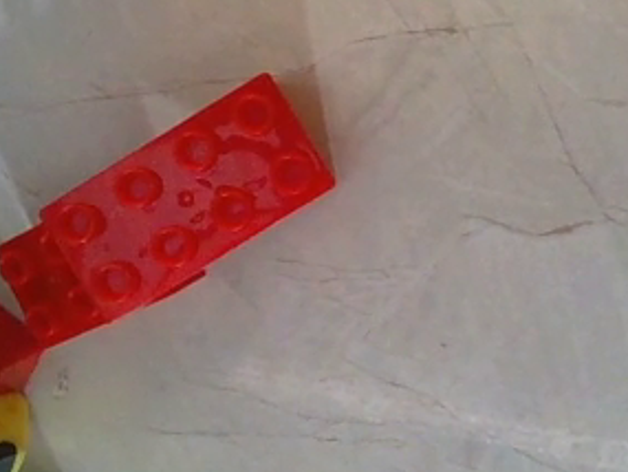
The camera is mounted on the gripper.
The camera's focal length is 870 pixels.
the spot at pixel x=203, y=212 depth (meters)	0.202
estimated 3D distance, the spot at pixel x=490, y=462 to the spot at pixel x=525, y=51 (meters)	0.105
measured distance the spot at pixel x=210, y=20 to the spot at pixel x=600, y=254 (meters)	0.113
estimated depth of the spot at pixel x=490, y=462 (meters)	0.224
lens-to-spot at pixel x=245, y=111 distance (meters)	0.199
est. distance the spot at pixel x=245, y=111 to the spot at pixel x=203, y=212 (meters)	0.025
